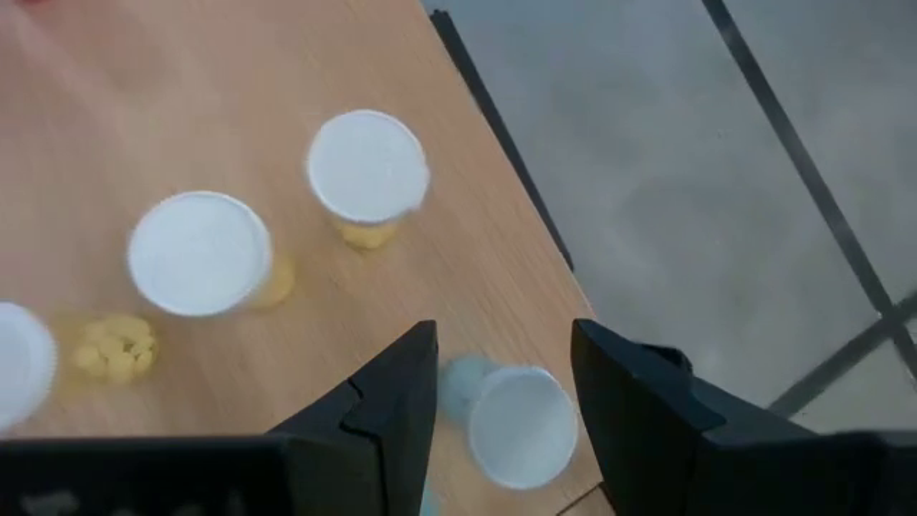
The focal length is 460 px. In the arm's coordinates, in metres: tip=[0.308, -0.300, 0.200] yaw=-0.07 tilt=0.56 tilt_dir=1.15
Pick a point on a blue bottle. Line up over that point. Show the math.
Blue bottle: at (516, 424)
Spot straight below the gripper: (463, 337)
Gap right in the image ≈ 0.000 m
Gap up in the image ≈ -0.019 m
Image right, in the arm's axes = (cos(yaw), sin(yaw)) = (cos(-0.07), sin(-0.07)) = (0.998, -0.070)
Image up, in the arm's axes = (-sin(yaw), cos(yaw)) = (0.070, 0.998)
Move = gap right × image right + gap up × image up = 0.000 × (0.998, -0.070) + (-0.019) × (0.070, 0.998) = (-0.001, -0.019) m
Goal = tip + move = (0.308, -0.300) + (-0.001, -0.019) = (0.307, -0.319) m
Length of the move = √((-0.001)² + (-0.019)²) = 0.019 m
Lined up before the move (within 0.02 m)? 0.019 < 0.02, so yes
